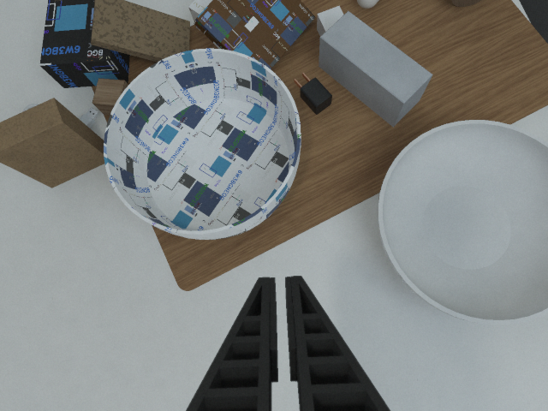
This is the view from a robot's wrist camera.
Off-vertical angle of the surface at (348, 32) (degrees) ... 90
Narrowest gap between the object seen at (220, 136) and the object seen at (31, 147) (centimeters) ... 3
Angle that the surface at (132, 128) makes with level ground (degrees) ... 83
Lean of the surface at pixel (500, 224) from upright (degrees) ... 90
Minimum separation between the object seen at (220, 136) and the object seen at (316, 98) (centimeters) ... 4
